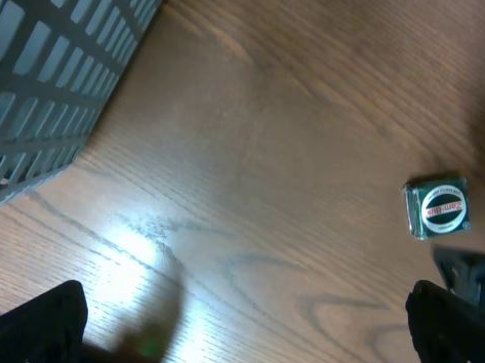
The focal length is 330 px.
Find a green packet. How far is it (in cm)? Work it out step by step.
Position in the image: (437, 198)
Edge pixels: (408, 212), (467, 206)
Apparent size = √((467 − 408)² + (212 − 206)²) = 59 px
Real size ≈ 6.6 cm
Distance = focal length × real size / apparent size = 330 × 6.6 / 59 = 36.9 cm
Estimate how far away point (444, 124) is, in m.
0.39
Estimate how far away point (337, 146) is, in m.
0.39
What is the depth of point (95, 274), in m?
0.38
